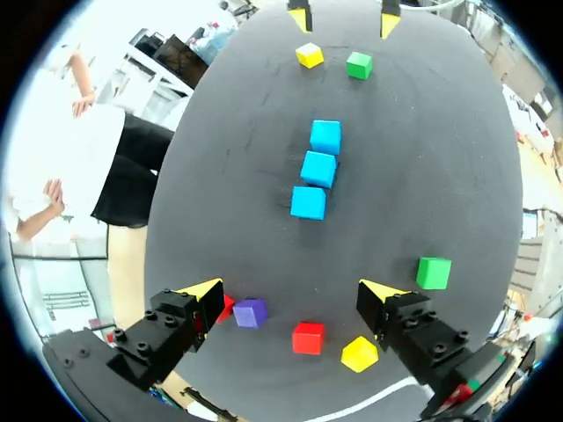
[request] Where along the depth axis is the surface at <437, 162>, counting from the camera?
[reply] 0.169 metres
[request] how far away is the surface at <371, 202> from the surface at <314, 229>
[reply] 0.073 metres
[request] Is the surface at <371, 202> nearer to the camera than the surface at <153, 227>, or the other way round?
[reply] the surface at <371, 202>
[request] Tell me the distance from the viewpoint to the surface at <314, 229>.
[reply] 0.212 metres
